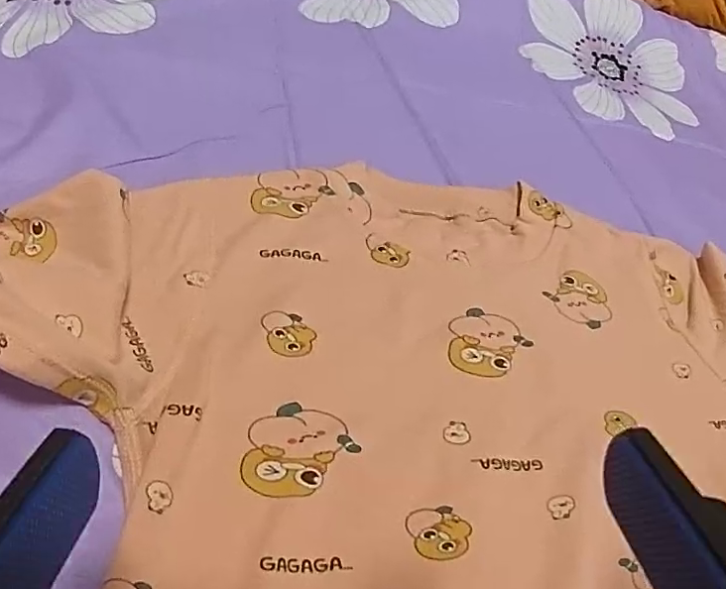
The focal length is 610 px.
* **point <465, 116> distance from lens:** 45.7 cm.
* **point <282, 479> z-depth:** 22.2 cm.
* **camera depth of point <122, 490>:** 20.7 cm.
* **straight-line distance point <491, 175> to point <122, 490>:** 31.2 cm.
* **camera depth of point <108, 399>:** 21.6 cm.
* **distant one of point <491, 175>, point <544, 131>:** Point <544, 131>.
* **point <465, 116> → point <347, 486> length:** 32.5 cm.
